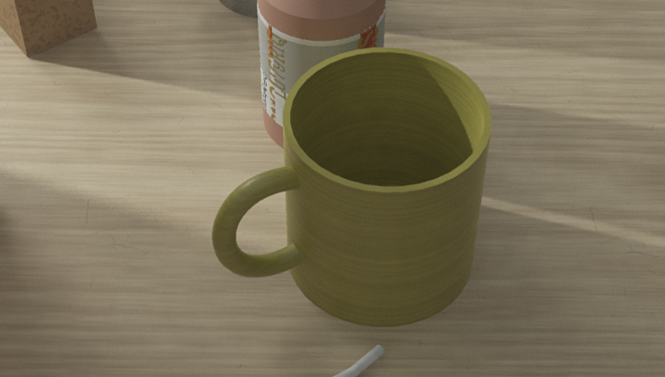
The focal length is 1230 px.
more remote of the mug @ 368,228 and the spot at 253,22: the spot at 253,22
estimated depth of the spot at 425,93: 53.3 cm
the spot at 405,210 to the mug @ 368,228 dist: 1.8 cm
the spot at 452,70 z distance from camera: 51.5 cm
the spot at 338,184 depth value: 47.1 cm
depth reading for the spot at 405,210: 47.5 cm
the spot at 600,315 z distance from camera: 53.5 cm
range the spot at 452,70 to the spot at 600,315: 12.5 cm
